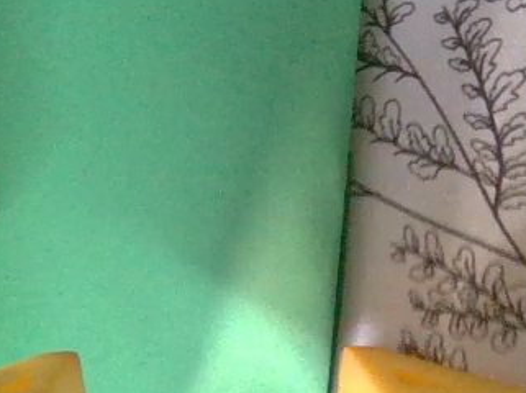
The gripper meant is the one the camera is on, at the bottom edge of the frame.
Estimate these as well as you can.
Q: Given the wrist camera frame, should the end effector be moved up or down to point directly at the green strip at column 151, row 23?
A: up
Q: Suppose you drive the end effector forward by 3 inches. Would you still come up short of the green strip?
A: no
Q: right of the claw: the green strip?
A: no
